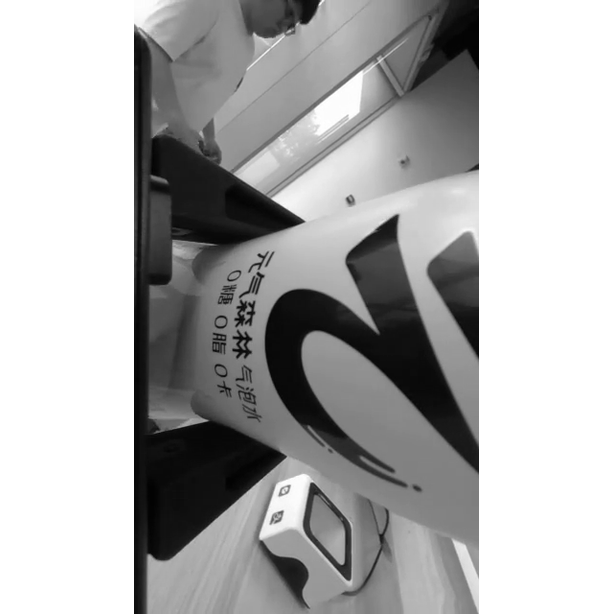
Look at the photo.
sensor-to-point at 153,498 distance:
6.3 cm
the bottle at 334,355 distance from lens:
5.5 cm
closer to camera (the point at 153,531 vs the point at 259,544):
the point at 153,531
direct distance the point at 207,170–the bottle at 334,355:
5.2 cm
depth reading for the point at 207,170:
7.3 cm
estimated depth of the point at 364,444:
5.4 cm
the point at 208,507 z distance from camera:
7.3 cm
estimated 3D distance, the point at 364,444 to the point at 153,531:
4.7 cm
